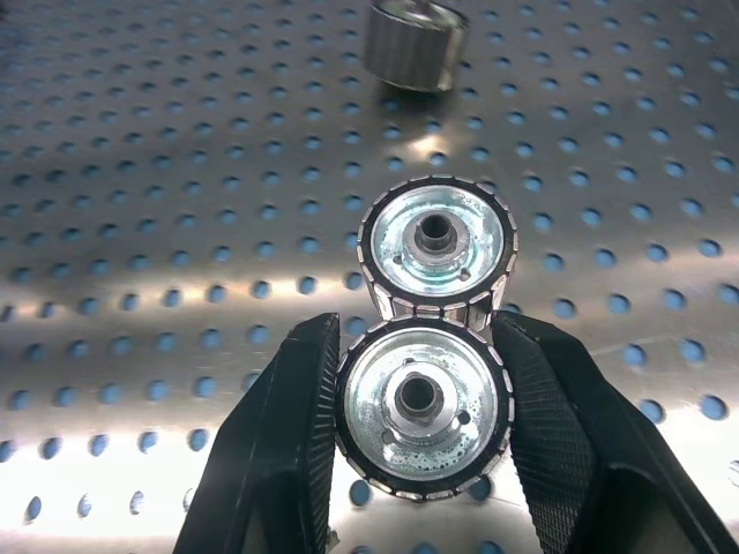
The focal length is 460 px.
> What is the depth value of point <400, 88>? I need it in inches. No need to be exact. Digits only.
8
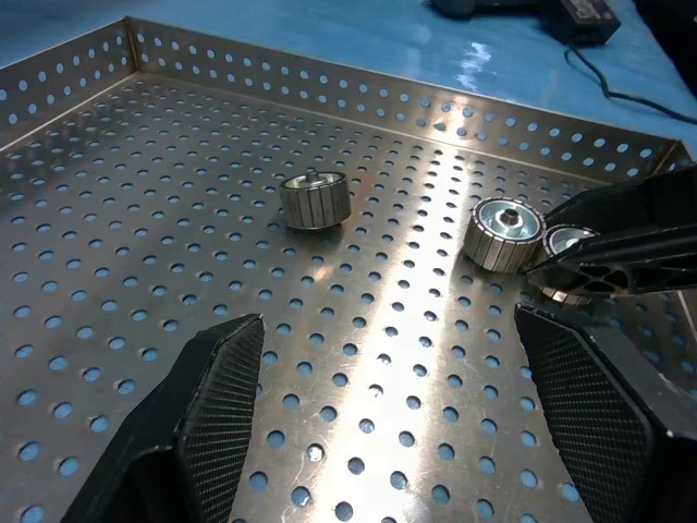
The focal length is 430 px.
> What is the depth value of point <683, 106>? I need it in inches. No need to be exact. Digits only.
16
